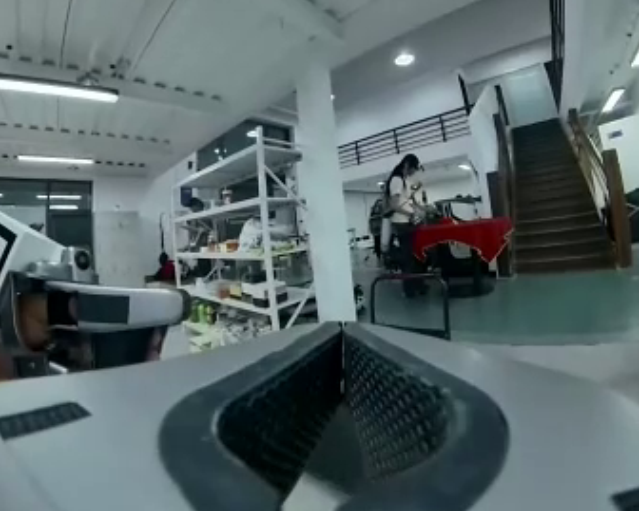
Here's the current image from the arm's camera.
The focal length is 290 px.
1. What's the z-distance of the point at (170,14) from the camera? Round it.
1.6 m
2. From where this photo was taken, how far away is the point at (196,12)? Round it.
1.6 m
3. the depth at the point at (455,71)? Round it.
6.3 m
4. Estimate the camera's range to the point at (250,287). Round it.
2.3 m
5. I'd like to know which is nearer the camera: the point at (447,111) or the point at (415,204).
The point at (415,204)
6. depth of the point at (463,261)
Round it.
3.5 m
